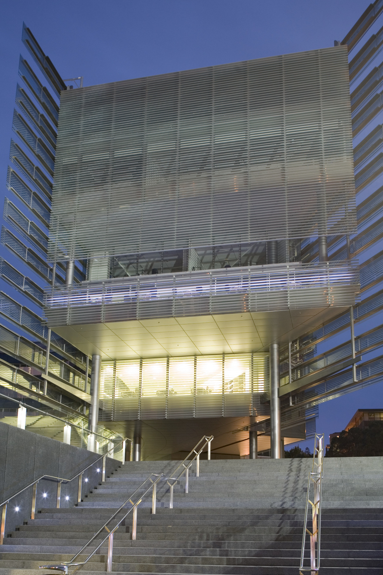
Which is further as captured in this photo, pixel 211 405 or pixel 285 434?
pixel 285 434

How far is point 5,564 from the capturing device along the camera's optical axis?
1068 cm

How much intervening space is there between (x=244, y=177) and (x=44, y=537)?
1464 centimetres

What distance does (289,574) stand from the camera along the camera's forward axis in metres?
9.15

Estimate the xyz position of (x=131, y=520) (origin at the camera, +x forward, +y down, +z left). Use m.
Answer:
(12.19, 4.19, 1.07)

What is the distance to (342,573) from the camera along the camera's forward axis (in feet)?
29.4

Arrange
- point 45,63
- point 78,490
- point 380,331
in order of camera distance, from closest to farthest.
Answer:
point 78,490 < point 380,331 < point 45,63

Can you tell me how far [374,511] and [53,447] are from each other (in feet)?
22.3

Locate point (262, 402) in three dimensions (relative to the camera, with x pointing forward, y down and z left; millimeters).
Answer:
(24893, 4283, -2652)

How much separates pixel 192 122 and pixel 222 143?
165 cm

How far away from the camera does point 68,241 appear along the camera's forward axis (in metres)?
24.8

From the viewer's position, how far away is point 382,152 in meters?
23.0

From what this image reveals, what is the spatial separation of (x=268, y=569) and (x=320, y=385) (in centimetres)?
1536

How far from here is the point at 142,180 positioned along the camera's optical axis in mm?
24524

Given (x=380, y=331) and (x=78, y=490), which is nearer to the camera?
(x=78, y=490)

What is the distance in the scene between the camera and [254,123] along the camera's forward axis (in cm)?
2391

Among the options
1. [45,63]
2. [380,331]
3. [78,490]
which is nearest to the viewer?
[78,490]

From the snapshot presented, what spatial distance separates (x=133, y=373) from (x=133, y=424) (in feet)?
7.22

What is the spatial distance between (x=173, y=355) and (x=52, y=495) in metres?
12.6

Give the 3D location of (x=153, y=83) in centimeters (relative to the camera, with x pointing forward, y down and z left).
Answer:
(2607, -817, 152)

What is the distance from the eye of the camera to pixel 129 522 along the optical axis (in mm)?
12160

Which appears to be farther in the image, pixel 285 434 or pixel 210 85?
pixel 285 434

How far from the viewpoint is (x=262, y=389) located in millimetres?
25275
